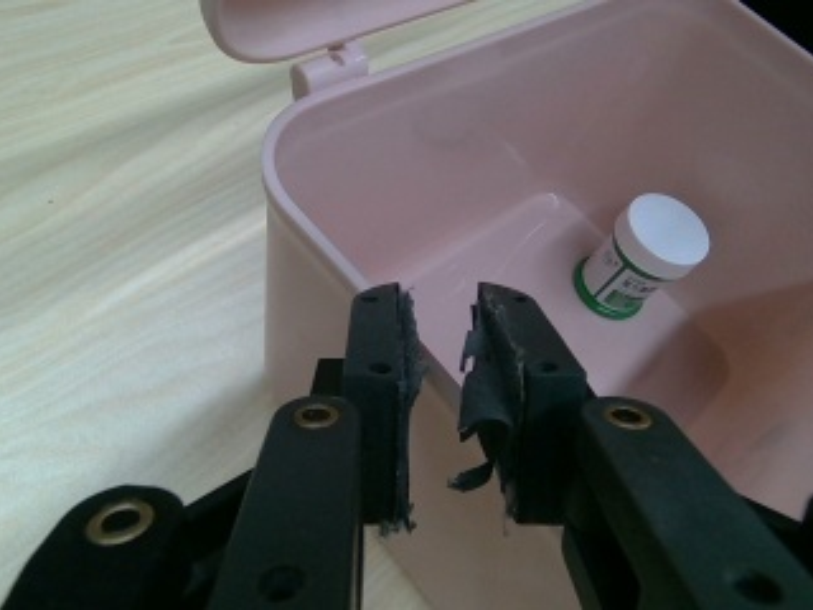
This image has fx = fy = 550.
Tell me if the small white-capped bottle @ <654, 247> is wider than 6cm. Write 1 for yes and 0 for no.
0
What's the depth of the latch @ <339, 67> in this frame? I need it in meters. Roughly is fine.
0.14m
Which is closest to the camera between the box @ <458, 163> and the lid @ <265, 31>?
the lid
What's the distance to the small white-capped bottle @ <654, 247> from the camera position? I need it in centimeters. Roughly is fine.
24cm
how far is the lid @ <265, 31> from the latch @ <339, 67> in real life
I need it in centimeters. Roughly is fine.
2cm
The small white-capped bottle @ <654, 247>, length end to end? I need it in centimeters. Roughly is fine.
7cm
